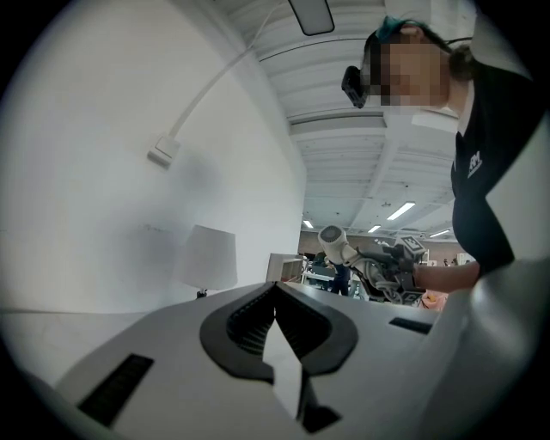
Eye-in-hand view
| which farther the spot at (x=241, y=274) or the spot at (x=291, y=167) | The spot at (x=291, y=167). |
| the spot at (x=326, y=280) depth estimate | 3.4 m. |
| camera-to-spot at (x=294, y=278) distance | 1.5 m. |
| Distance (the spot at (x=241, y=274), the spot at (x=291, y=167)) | 1.4 m. |
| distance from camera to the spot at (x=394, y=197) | 2.4 m. |
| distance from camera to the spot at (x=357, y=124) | 1.1 m. |
